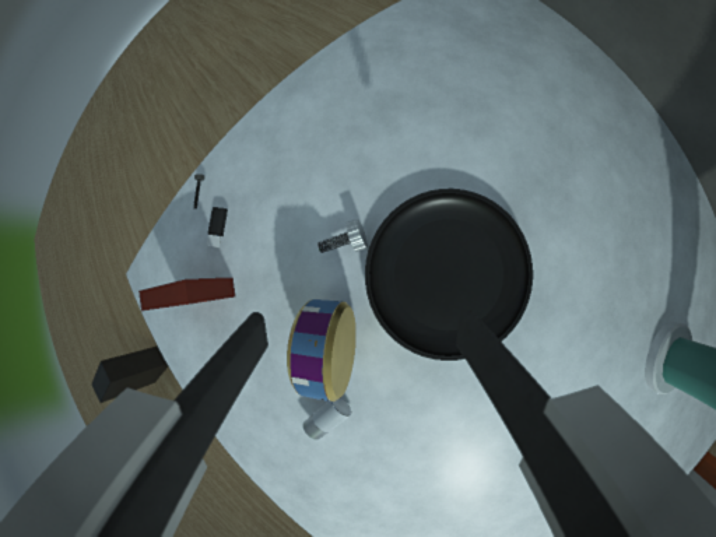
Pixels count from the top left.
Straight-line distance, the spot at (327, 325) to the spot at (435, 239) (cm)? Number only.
12.5
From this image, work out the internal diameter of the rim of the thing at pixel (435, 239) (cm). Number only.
14.4
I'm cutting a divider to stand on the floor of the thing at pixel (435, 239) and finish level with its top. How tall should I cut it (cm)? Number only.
1.5
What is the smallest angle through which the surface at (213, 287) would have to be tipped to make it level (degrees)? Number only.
90
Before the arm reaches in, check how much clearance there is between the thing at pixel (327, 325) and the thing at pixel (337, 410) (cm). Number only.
2.3
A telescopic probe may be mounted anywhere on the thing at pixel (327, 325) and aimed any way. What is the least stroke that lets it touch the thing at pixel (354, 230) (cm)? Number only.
4.4
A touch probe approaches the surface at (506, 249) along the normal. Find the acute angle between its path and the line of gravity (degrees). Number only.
21
